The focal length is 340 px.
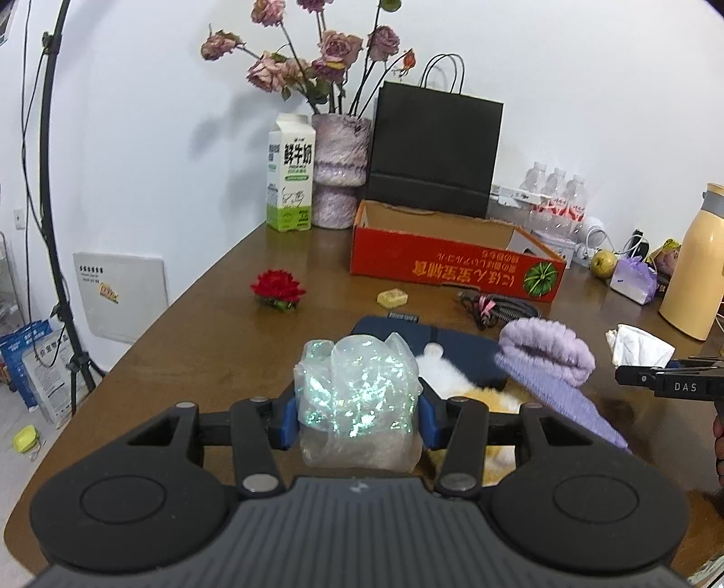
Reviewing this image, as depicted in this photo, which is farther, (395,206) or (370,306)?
(395,206)

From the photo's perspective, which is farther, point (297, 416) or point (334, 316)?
point (334, 316)

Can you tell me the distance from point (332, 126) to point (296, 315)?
1.367 feet

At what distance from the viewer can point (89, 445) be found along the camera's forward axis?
0.527 ft

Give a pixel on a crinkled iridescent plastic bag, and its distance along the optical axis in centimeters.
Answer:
(355, 393), 11.6 centimeters

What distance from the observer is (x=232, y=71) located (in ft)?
2.070

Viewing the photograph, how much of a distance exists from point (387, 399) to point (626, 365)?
0.247 m

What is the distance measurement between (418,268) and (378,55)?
1.284ft

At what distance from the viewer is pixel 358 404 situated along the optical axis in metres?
0.114

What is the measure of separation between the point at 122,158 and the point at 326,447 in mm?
1001

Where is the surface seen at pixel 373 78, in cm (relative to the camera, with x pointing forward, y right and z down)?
(64.0, 3.1, -50.3)

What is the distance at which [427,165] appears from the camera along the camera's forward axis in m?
0.626

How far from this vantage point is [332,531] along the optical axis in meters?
0.046

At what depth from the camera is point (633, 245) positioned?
2.473 feet

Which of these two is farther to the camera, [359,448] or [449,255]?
[449,255]

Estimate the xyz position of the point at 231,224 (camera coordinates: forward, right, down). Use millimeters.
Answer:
(802, -325, -197)

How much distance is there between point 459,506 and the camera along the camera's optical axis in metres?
0.052

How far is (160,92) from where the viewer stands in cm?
64.2
